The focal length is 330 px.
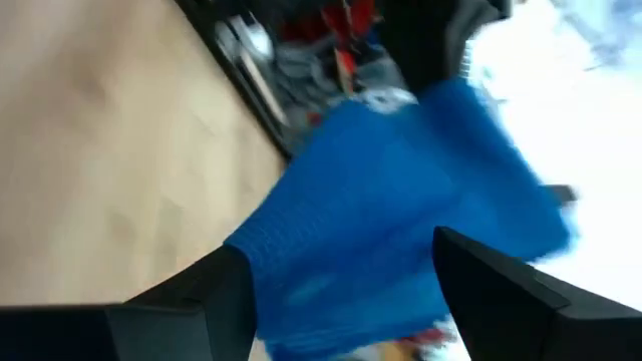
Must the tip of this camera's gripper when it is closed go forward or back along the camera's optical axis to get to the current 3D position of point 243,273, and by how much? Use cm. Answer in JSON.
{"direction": "back", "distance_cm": 2.9}

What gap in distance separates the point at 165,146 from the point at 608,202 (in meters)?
3.857

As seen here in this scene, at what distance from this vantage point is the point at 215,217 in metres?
0.450

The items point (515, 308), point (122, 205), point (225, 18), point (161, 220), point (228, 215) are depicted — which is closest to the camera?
point (515, 308)

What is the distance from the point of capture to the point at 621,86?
299.5 centimetres

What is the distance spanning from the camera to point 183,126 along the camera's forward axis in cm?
42.6

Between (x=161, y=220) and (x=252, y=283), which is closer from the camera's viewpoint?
(x=252, y=283)

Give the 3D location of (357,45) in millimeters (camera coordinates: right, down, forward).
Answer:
(435, -1734, 4123)

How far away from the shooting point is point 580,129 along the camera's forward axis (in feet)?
10.234

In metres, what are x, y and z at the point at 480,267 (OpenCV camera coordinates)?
(0.039, 0.021, 0.079)

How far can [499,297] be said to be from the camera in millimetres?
73

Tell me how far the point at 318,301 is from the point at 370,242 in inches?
1.06

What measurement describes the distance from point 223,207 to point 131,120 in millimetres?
183

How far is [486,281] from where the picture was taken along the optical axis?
78mm

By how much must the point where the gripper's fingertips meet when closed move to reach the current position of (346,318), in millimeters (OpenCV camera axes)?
(-3, 28, 2)

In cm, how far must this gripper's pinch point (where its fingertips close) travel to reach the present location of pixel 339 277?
1.5

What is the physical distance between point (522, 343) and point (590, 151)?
3.933 m

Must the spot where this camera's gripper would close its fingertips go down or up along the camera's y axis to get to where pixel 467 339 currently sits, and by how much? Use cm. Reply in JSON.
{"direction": "down", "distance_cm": 2.3}

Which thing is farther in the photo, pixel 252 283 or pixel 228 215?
pixel 228 215

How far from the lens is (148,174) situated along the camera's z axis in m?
0.341

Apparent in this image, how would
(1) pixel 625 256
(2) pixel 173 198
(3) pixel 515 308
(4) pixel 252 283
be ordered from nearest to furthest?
(3) pixel 515 308, (4) pixel 252 283, (2) pixel 173 198, (1) pixel 625 256

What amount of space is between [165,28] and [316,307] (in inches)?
18.27

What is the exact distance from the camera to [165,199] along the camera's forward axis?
35.6 centimetres

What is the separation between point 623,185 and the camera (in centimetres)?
295.9

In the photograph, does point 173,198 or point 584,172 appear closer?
point 173,198

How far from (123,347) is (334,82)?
3.963 metres

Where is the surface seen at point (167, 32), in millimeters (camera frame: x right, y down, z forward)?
(-214, -204, 440)
